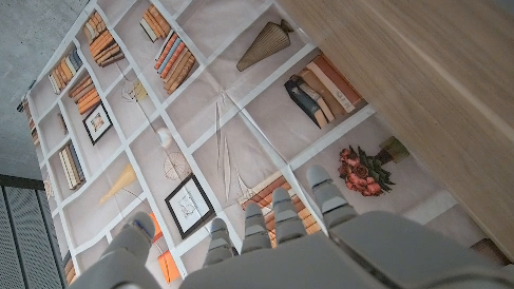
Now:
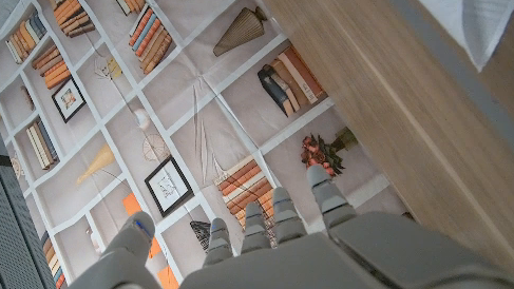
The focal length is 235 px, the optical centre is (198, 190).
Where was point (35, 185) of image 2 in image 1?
[62, 205]
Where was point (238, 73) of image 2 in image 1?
[263, 86]
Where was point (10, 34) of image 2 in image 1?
[52, 69]
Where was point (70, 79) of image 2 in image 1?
[100, 104]
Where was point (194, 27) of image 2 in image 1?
[218, 46]
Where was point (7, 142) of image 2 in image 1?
[42, 166]
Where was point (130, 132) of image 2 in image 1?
[152, 151]
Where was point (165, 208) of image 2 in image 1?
[185, 229]
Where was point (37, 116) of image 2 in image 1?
[69, 140]
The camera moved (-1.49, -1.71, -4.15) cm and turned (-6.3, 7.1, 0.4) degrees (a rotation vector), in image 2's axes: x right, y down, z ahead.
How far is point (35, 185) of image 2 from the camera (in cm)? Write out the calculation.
Same point in image 1: (62, 205)
Lens distortion: small
With the camera's turn undone = (62, 205) rotated by (6.3, -7.1, -0.4) degrees = (20, 180)
Disparity in x = 20 − 35 = -15 px
Pixels from centre = 20 − 198 = -178 px
Depth = (focal length × move right − pixels from centre × move ahead) / disparity = (235 × (-1.49) − (-178) × (-4.15)) / (-15) = (-350.15 − 738.7) / (-15) = -1088.85 / (-15) = 72.6 cm
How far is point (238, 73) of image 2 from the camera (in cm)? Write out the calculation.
Same point in image 1: (263, 86)
Lens distortion: small, but non-square pixels can throw off triangulation
Depth by eye ≈ 54.0 cm
